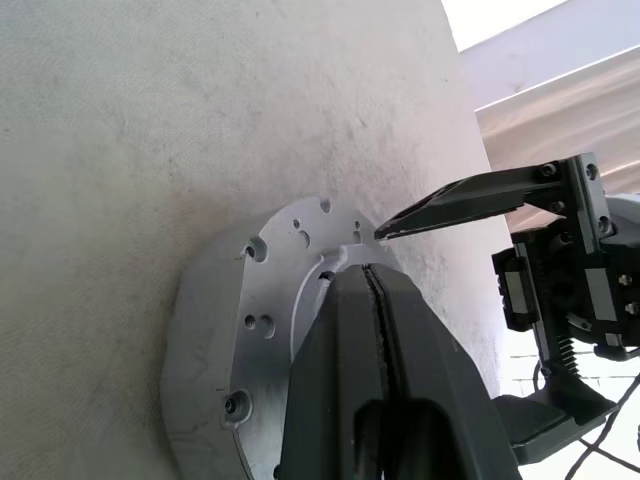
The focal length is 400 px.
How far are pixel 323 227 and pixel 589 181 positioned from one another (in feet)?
0.348

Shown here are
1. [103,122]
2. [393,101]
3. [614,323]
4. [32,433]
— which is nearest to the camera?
[32,433]

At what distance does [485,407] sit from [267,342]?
2.02 inches

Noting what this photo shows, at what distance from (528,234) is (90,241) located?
0.532 ft

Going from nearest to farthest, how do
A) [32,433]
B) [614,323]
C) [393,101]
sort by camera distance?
1. [32,433]
2. [614,323]
3. [393,101]

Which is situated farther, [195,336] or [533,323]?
[533,323]

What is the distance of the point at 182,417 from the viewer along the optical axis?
0.297 feet

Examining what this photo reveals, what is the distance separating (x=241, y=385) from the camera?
3.35 inches

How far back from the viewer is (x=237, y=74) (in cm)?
14.8

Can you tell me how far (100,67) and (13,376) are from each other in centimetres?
7.7

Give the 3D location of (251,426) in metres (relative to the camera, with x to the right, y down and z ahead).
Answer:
(-0.015, 0.041, 0.086)

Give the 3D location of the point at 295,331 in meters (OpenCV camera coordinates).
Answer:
(-0.007, 0.024, 0.105)

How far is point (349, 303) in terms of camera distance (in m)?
0.075

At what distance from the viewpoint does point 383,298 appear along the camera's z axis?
77mm

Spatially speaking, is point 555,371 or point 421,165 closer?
point 555,371

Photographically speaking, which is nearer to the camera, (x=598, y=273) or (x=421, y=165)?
(x=598, y=273)

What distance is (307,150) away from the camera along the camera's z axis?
0.180 m

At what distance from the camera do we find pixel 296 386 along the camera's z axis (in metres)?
0.064

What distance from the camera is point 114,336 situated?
9.0 centimetres

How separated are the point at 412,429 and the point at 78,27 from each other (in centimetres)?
12.0

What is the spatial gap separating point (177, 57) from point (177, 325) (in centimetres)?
8.5

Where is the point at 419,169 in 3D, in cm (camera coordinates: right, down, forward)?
(7.3, -5.4, 29.8)

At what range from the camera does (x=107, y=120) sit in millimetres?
101
